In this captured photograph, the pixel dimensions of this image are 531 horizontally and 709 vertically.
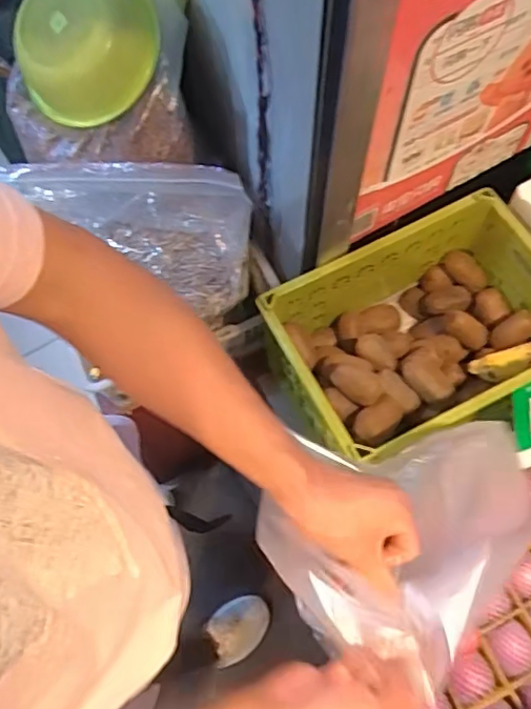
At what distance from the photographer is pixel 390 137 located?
821mm

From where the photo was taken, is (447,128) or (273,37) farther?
(447,128)

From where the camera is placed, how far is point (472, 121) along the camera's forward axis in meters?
0.915

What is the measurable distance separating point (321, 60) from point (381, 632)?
1.901 feet

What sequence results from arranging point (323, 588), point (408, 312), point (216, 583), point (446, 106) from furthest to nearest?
point (216, 583)
point (408, 312)
point (446, 106)
point (323, 588)

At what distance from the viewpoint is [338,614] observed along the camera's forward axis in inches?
18.96

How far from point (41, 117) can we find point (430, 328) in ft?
2.326

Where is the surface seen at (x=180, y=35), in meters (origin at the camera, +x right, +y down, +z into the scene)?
(-0.136, -0.509, 0.961)

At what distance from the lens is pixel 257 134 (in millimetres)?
850

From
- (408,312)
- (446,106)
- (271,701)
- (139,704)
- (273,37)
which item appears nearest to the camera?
(271,701)

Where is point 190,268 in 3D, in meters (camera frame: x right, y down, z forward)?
(-0.106, -0.122, 0.860)

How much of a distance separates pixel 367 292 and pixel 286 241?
17.1cm

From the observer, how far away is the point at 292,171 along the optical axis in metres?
0.872

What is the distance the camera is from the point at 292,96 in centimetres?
75.7

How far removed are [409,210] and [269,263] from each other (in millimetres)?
258

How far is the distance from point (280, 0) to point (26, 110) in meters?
0.453

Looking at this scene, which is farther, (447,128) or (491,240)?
(491,240)

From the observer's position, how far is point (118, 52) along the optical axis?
82.3 centimetres

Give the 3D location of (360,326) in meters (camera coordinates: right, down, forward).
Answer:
(0.165, -0.049, 1.058)

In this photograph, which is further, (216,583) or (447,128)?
(216,583)

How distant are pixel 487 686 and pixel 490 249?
70.8 centimetres

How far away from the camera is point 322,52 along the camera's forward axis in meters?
0.661

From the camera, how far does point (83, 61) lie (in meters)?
0.820
